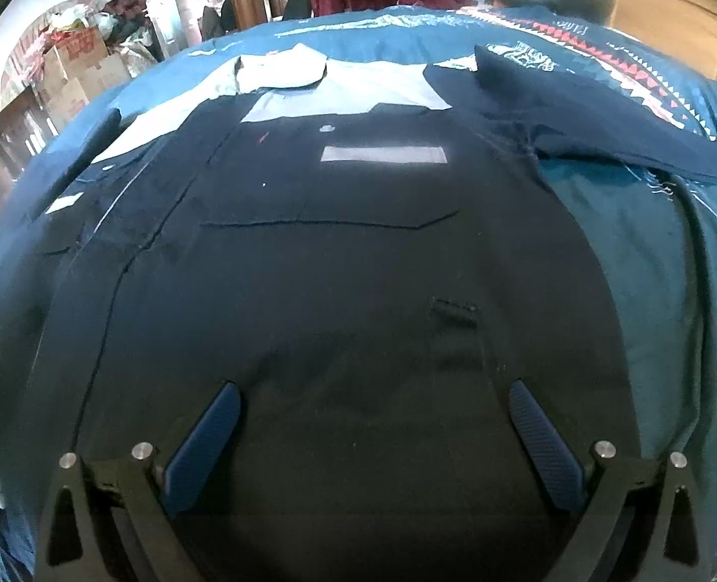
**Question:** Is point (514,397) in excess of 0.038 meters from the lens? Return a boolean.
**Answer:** True

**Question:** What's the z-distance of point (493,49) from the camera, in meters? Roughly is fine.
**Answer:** 0.29 meters

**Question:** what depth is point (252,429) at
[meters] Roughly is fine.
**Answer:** 0.09 meters

